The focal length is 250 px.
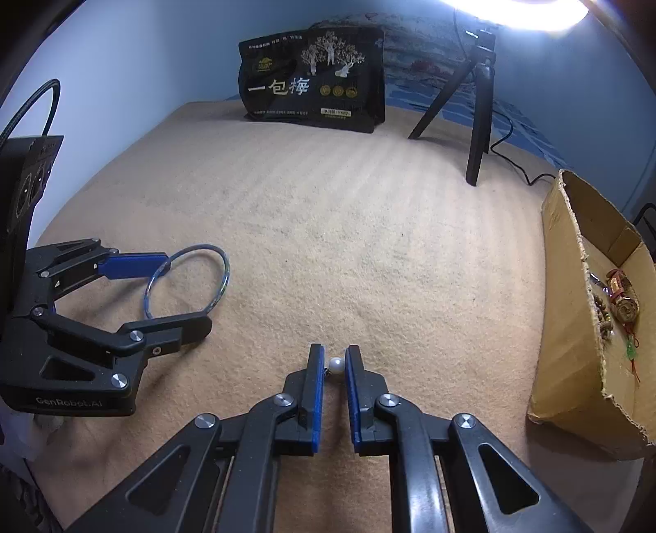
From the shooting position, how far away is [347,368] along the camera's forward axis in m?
0.108

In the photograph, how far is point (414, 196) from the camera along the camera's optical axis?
21.5 cm

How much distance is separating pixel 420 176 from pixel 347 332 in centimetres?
19.2

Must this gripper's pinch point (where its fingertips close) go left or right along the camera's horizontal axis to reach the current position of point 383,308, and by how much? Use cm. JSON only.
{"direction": "right", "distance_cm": 3.1}

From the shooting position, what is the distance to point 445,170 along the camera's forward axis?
0.250m

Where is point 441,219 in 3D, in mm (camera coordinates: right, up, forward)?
(95, 56, 196)

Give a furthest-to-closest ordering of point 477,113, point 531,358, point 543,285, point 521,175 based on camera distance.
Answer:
point 521,175 > point 477,113 > point 543,285 > point 531,358

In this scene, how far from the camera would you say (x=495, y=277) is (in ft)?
0.525

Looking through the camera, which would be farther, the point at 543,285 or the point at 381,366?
the point at 543,285

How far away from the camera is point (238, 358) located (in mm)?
130

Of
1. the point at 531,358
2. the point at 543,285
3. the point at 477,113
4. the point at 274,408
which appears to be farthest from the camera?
the point at 477,113

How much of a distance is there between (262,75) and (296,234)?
331 mm

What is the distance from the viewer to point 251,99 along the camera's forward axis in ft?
1.070

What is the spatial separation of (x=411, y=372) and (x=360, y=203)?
0.143 m

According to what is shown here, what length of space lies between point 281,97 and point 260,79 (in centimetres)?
5.3

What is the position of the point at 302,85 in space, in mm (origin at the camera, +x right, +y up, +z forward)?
(-41, 301, 290)

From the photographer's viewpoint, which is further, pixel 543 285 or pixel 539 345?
pixel 543 285

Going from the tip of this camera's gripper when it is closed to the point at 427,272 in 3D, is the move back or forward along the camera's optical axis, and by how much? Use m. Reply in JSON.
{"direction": "forward", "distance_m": 0.033}

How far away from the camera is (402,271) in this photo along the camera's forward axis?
163mm

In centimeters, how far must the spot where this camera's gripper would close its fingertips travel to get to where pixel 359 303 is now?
3.7

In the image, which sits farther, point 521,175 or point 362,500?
point 521,175

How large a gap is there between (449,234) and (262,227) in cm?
15.0

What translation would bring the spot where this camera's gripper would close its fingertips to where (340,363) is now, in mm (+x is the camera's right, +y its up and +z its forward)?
(4, -4, -3)

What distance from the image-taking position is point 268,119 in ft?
1.139

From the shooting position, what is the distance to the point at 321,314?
146 mm

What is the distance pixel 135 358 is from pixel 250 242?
120 mm

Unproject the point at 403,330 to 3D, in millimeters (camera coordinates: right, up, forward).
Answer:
(42, -26, 139)
